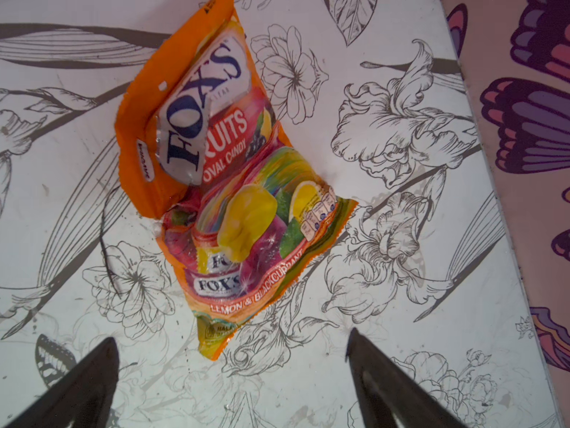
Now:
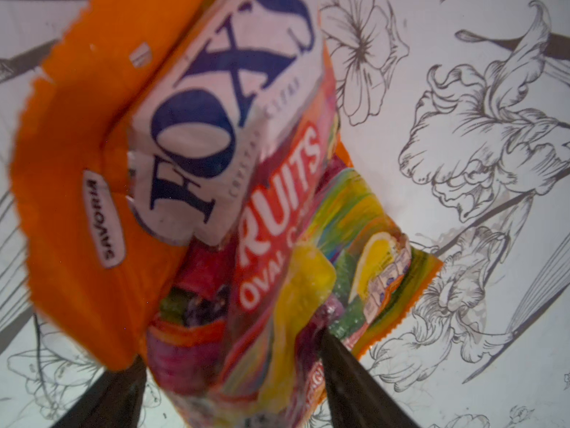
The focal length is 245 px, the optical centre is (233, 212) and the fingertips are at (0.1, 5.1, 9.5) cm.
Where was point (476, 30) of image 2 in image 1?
[375, 61]
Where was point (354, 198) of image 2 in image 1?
[289, 161]
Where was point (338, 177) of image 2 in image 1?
[278, 150]
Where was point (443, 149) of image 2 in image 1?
[364, 137]
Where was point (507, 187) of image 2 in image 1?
[422, 163]
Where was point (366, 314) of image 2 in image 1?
[304, 232]
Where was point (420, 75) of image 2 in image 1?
[339, 90]
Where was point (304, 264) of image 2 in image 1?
[255, 194]
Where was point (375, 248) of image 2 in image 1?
[305, 190]
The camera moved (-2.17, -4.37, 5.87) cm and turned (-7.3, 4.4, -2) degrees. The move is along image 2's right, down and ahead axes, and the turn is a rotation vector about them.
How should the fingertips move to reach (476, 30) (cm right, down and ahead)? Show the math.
Same point in image 1: (375, 61)
Lens distortion: small
With the camera's turn undone = (375, 61) rotated by (7.3, -4.4, 2) degrees = (368, 27)
Disparity in x = 368 - 476 = -108 px
Pixels from centre = 368 - 233 = 135 px
Depth = (focal length · move right - pixels from centre · move ahead) / disparity = (245 · (-2.17) - 135 · 5.87) / (-108) = (-531.65 - 792.45) / (-108) = -1324.1 / (-108) = 12.3 cm
Right of the camera ≈ 12.3 cm
Down from the camera ≈ -8.6 cm
From the fingertips = (right, down, depth) - fingertips = (12.3, -8.6, 12.3) - (0.1, 5.1, 9.5) = (12.2, -13.7, 2.8) cm
Is that point where the fingertips would close? no
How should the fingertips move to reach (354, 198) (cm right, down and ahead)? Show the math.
Same point in image 1: (289, 161)
Lens distortion: small
With the camera's turn undone = (289, 161) rotated by (7.3, -4.4, 2) degrees = (273, 130)
Disparity in x = 273 - 354 = -81 px
Pixels from centre = 273 - 233 = 40 px
Depth = (focal length · move right - pixels from centre · move ahead) / disparity = (245 · (-2.17) - 40 · 5.87) / (-81) = (-531.65 - 234.8) / (-81) = -766.45 / (-81) = 9.5 cm
Right of the camera = (x - centre x) · depth / focal length = (354 - 233) · 9.5 / 245 = 4.7 cm
Down from the camera = (y - centre y) · depth / focal length = (198 - 212) · 9.5 / 245 = -0.5 cm
From the fingertips = (right, down, depth) - fingertips = (4.7, -0.5, 9.5) - (0.1, 5.1, 9.5) = (4.6, -5.6, 0.0) cm
Is that point where the fingertips would close? no
